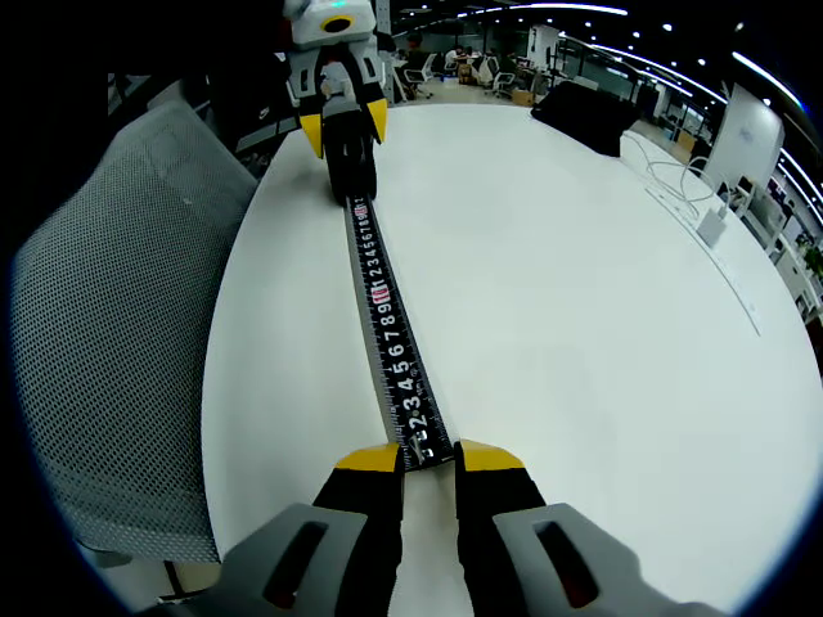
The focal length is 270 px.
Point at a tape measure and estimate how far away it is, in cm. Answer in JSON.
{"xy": [413, 418], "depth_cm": 12.3}
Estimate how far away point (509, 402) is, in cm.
13.8
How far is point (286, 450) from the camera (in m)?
0.124
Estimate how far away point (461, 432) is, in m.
0.131
